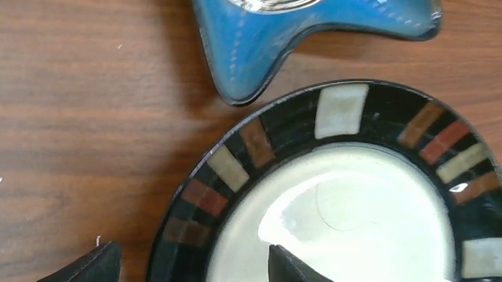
For alignment with the black-rimmed cream plate located at [364, 176], the direction of travel is right.
